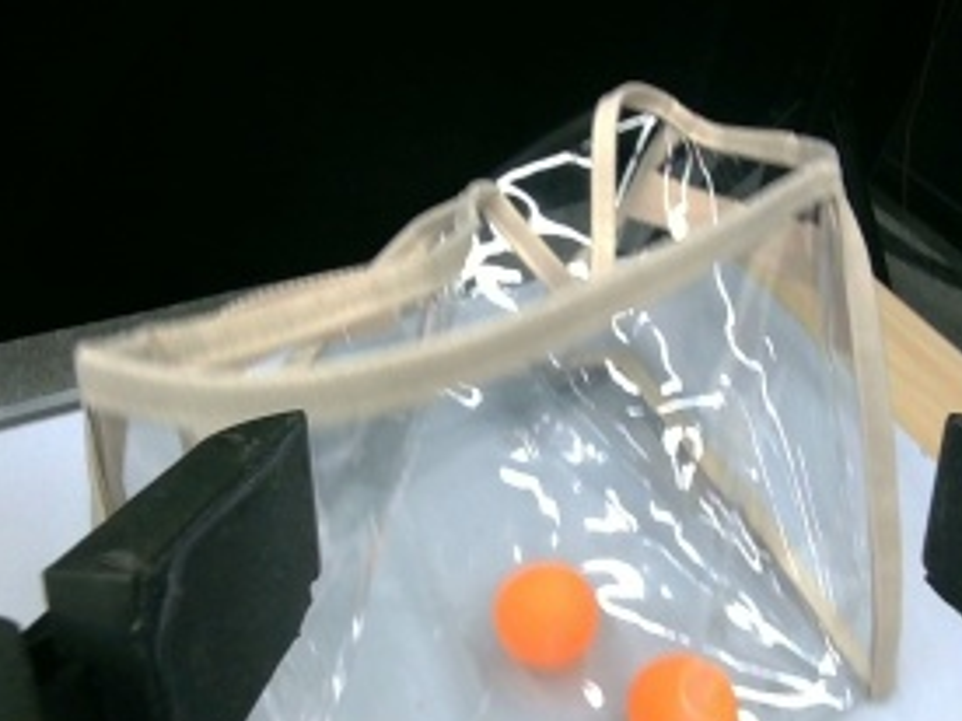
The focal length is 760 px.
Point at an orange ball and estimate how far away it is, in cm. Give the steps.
Location: (680, 698)
Endpoints: (627, 712), (736, 712)
Span in pixels = 736 - 627 = 109 px
True span: about 3.8 cm
Distance = focal length * true span / span in pixels = 760 * 3.8 / 109 = 26.5 cm
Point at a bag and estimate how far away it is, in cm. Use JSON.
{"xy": [589, 386], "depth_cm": 40.3}
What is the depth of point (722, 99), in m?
1.543
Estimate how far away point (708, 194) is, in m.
0.364
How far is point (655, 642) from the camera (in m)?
0.314
